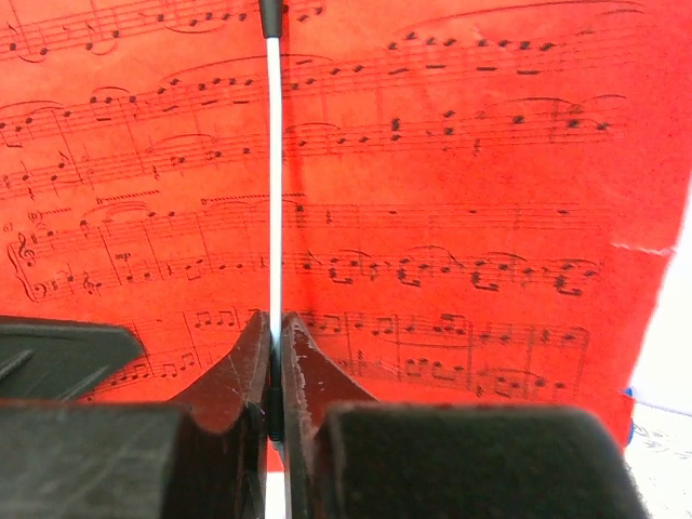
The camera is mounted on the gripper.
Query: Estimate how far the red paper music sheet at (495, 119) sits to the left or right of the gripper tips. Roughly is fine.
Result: Just about 5 centimetres right.
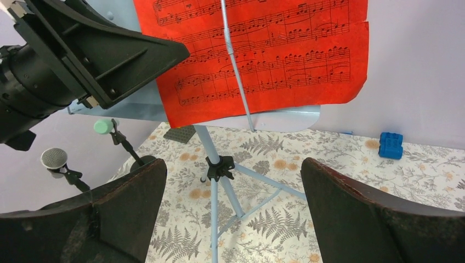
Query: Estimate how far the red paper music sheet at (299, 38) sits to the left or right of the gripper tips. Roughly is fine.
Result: Just about 6 centimetres right.
